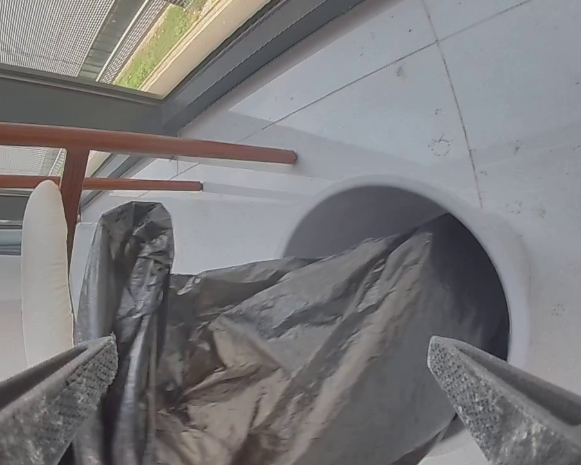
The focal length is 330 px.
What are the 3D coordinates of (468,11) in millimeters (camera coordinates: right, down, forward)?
(259, -303, 378)

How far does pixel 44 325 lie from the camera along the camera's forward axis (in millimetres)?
311

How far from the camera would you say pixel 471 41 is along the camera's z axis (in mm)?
383

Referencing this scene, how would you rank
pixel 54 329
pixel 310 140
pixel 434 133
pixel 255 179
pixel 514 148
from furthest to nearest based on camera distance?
pixel 255 179, pixel 310 140, pixel 434 133, pixel 514 148, pixel 54 329

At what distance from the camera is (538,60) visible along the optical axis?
0.327 meters

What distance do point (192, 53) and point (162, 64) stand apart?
8.9 centimetres

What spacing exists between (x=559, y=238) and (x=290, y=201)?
1.472ft

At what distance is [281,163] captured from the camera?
2.149 feet

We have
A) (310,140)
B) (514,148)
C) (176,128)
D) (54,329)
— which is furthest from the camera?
(176,128)

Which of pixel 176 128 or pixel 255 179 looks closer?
pixel 255 179

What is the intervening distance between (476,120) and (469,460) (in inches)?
18.74

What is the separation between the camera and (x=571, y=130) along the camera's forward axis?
0.314m

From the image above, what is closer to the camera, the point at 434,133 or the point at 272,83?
the point at 434,133

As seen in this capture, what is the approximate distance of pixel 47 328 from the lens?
12.11 inches

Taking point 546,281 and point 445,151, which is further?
point 445,151

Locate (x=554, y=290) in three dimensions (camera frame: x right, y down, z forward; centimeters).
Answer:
(31.5, 7.9, 34.2)

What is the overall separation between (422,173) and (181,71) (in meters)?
0.678

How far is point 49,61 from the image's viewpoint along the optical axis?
0.650 m

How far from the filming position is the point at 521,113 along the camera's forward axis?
35.4 centimetres

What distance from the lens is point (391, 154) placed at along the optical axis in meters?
0.489

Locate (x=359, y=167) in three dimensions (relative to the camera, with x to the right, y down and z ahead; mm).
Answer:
(113, -104, 530)

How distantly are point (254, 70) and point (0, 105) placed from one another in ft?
2.073

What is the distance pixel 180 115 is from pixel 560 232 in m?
0.877
